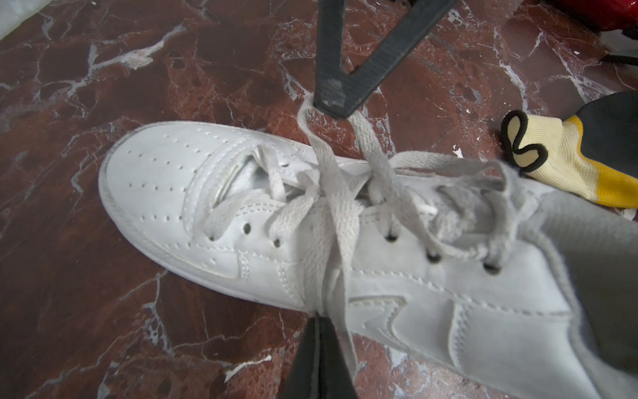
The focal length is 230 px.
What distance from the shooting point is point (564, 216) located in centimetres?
8.9

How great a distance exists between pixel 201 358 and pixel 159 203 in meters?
0.088

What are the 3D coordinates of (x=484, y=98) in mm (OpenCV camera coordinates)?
(170, -97, 235)

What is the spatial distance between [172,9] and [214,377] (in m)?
0.298

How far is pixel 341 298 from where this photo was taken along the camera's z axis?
0.265 feet

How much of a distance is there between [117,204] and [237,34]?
19.1 cm

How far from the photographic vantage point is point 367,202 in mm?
85

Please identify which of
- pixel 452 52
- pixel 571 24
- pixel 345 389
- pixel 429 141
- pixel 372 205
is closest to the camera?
pixel 345 389

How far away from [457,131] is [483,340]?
0.198 m

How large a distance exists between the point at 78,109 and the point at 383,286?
248 mm

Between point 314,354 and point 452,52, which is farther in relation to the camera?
point 452,52

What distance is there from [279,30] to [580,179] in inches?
12.19

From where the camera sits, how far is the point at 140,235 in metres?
0.114

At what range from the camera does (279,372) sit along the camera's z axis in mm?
135

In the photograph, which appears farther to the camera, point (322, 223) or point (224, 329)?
point (224, 329)

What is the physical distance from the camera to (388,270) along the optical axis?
7.3cm

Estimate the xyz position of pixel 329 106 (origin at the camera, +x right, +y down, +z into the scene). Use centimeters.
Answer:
(0.4, -3.6, 9.4)

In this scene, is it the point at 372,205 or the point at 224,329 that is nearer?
the point at 372,205

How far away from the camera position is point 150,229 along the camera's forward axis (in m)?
0.110

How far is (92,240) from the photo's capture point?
148 millimetres

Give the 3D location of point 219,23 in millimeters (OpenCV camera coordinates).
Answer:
(-98, -163, 228)

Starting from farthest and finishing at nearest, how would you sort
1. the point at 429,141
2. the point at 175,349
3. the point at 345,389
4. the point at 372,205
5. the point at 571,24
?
the point at 571,24 > the point at 429,141 > the point at 175,349 > the point at 372,205 > the point at 345,389

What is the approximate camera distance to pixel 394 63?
88 mm
